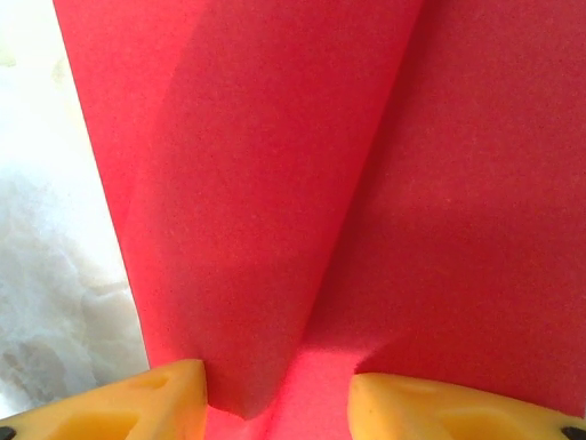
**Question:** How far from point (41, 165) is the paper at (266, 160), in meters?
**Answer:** About 0.057 m, straight-line.

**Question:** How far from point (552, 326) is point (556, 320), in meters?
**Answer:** About 0.001 m, straight-line.

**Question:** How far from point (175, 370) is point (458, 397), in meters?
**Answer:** About 0.049 m, straight-line.

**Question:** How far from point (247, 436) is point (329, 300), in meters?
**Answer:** About 0.041 m, straight-line.

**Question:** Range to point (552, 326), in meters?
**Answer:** Looks like 0.063 m.

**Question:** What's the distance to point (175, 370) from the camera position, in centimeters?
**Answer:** 8.3 cm.

